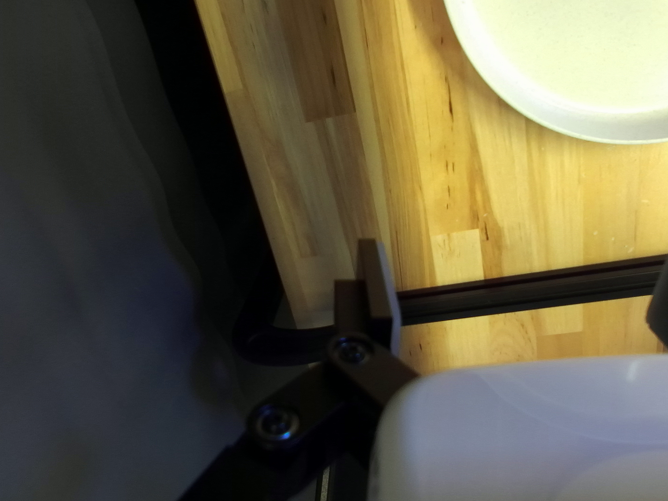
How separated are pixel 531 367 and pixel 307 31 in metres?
0.280

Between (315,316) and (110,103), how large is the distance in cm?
22.9

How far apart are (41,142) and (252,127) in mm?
133

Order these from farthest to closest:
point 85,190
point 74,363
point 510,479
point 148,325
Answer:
point 148,325 > point 85,190 > point 74,363 > point 510,479

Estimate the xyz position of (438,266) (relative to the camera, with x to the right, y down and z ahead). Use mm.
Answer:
(78, 12, 375)

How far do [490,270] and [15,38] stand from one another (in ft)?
1.150

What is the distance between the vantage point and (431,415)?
72 millimetres

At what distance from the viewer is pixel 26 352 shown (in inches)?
10.83

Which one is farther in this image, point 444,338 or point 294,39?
point 444,338

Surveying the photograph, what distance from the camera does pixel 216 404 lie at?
464 millimetres

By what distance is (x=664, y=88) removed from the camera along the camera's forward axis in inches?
12.06

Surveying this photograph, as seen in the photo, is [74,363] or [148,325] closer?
[74,363]

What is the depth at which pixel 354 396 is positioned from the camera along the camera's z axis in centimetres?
9.6

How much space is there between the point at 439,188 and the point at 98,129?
0.251m

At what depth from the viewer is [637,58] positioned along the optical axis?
30.0 centimetres

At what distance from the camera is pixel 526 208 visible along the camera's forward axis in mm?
350

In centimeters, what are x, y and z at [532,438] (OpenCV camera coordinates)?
(2.7, 2.6, 6.8)

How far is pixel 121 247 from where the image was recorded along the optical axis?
14.38 inches

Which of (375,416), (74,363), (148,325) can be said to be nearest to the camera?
(375,416)

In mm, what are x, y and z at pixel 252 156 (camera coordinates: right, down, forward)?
(-58, -66, 346)

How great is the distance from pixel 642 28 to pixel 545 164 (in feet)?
0.294

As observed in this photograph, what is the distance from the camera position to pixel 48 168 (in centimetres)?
30.9
